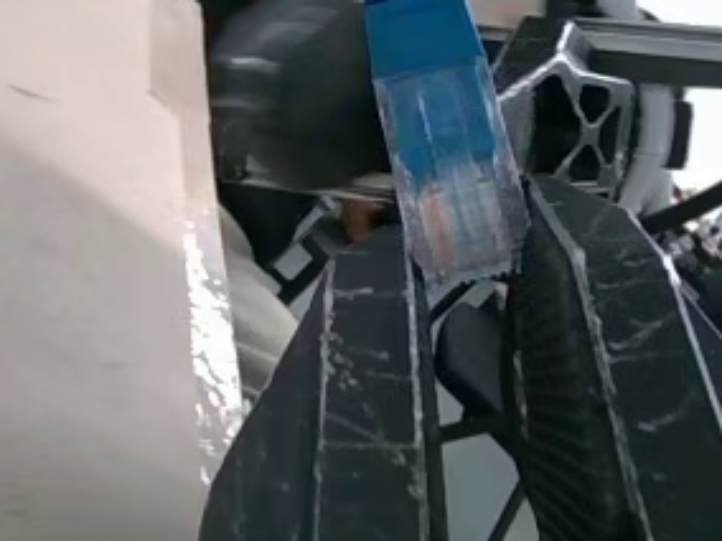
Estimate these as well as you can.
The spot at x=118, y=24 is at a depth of 22.7 inches.
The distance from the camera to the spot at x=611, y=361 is 2.7 inches.
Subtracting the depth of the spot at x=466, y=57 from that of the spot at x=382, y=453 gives -1.3 inches.
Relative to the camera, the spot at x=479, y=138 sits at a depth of 3.7 inches.
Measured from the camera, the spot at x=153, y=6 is 25.9 inches away.
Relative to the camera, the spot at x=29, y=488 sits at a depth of 10.4 inches.
